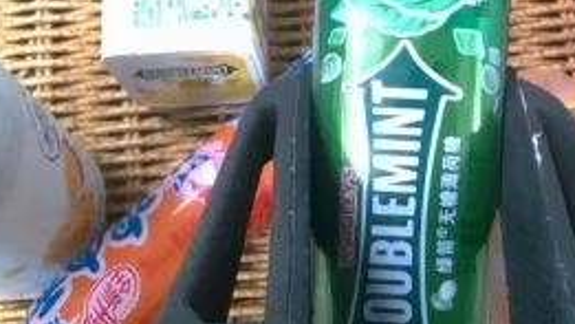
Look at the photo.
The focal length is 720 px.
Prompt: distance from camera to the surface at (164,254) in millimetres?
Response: 192

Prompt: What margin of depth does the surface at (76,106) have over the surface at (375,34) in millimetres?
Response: 132

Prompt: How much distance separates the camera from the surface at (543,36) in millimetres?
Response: 232

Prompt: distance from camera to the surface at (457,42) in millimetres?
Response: 104

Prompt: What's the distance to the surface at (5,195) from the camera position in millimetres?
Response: 143

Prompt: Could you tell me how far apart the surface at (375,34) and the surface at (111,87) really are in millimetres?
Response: 151

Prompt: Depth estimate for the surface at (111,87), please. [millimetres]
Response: 239

